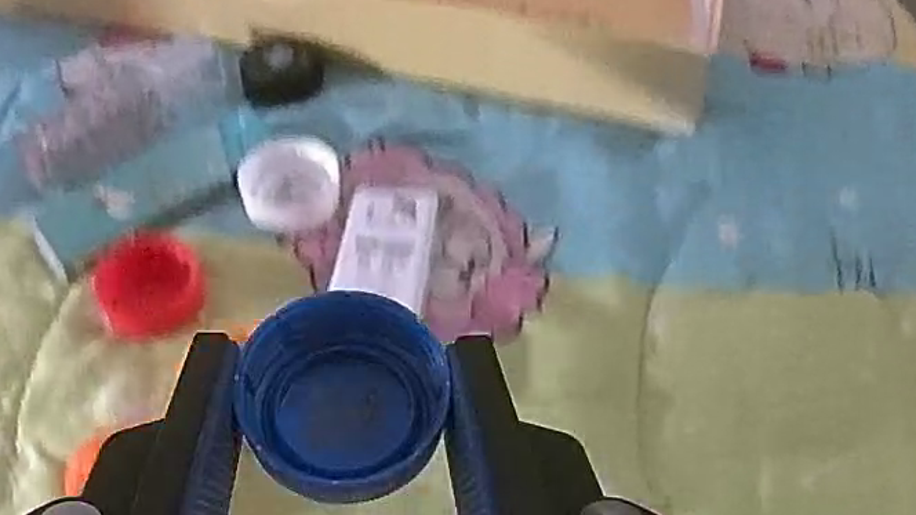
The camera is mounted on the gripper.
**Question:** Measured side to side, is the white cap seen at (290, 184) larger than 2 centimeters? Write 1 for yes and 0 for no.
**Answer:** 1

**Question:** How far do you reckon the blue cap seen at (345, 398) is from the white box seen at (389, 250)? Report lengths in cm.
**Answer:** 11.6 centimeters.

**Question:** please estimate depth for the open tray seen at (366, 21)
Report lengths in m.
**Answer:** 0.303 meters.

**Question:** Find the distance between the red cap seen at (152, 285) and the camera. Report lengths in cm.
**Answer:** 23.5 centimeters.

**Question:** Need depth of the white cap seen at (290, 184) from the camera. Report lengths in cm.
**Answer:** 26.5 centimeters.

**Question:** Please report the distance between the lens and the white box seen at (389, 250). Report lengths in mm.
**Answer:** 230 millimeters.

